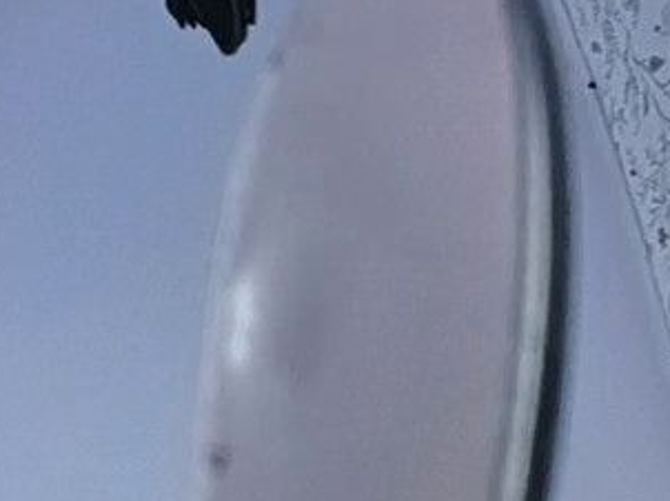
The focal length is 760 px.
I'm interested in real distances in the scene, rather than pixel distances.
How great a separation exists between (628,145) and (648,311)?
0.160 m

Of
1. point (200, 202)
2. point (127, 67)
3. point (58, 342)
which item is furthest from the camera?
point (127, 67)

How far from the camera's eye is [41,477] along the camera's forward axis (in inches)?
25.04

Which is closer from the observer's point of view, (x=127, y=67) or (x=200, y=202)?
(x=200, y=202)

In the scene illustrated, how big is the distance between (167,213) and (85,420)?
220 mm

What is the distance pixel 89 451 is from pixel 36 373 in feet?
0.310

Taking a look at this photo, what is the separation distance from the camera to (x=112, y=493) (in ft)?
2.070

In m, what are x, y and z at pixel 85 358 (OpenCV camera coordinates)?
(-0.235, 0.103, 0.684)

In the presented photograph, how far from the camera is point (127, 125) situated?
0.791 m

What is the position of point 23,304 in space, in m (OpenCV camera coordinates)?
(-0.308, 0.056, 0.705)

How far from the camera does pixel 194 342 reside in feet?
2.261

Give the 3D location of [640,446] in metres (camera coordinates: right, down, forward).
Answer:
(0.274, 0.178, 0.631)

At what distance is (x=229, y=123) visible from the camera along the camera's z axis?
0.787m

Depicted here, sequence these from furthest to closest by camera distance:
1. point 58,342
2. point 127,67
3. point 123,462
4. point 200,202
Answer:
point 127,67 > point 200,202 > point 58,342 > point 123,462

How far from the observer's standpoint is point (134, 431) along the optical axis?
0.655 meters

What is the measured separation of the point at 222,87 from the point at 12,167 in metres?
0.249

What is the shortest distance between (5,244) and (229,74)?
0.305m

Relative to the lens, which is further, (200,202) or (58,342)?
(200,202)

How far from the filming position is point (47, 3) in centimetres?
87.1

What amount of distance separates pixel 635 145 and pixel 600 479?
308 mm

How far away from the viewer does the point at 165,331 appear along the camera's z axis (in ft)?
2.276

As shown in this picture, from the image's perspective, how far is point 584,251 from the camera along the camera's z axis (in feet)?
2.336
